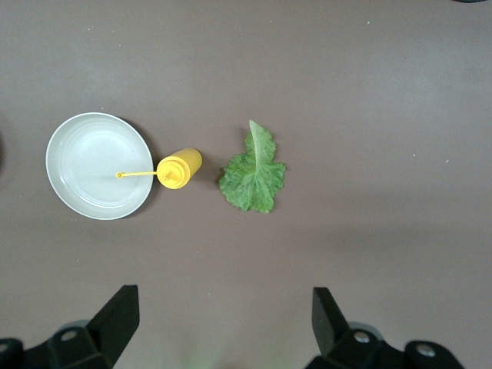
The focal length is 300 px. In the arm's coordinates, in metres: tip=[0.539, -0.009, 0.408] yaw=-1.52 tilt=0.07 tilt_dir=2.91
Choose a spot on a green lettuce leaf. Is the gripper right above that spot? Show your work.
Green lettuce leaf: at (250, 184)
Going straight down, the gripper lands at: (244, 179)
Offset right in the picture: about 0.012 m
Offset up in the picture: about -0.010 m
Picture right, in the arm's axes = (cos(yaw), sin(yaw)) = (cos(-1.52), sin(-1.52)) = (0.051, -0.999)
Picture up, in the arm's axes = (-sin(yaw), cos(yaw)) = (0.999, 0.051)
Move = offset right * picture right + offset up * picture up = 0.012 * (0.051, -0.999) + (-0.010) * (0.999, 0.051) = (-0.009, -0.012) m
Target = tip + move = (0.539, -0.009) + (-0.009, -0.012) = (0.530, -0.021) m
Distance to move = sqrt((-0.009)^2 + (-0.012)^2) = 0.015 m
Lined up (within 0.02 m)? 0.015 < 0.02, so yes
